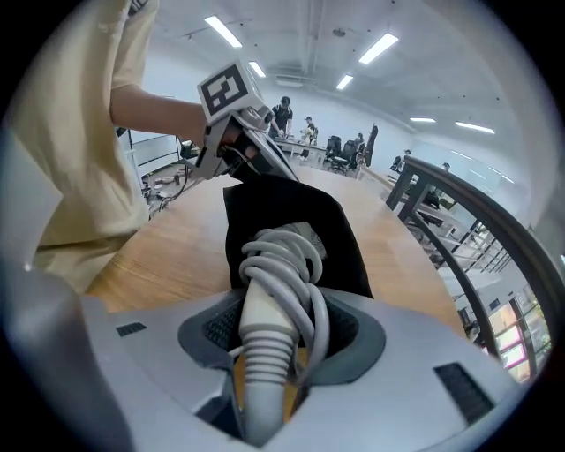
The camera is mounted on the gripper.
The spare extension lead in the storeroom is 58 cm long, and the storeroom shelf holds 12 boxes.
### How long would a straight line from the spot at (278, 274) to the spot at (201, 244) be? [cm] Leave out the unit.
19.3

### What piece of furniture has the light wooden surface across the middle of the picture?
A table

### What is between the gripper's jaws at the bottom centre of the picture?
A pale ribbed handle wrapped in a grey cord

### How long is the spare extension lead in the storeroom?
58 cm

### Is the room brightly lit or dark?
Brightly lit

